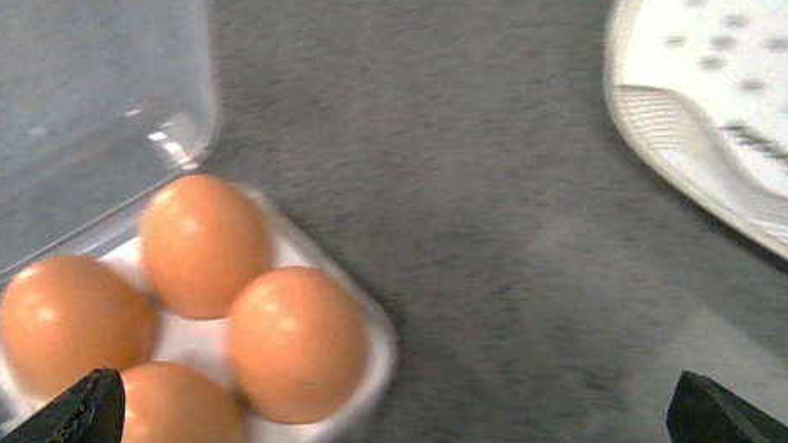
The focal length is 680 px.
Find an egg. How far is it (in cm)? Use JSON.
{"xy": [203, 234], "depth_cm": 20.8}
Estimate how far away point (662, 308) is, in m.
0.255
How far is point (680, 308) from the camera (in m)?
0.255
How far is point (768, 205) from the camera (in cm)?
24.0
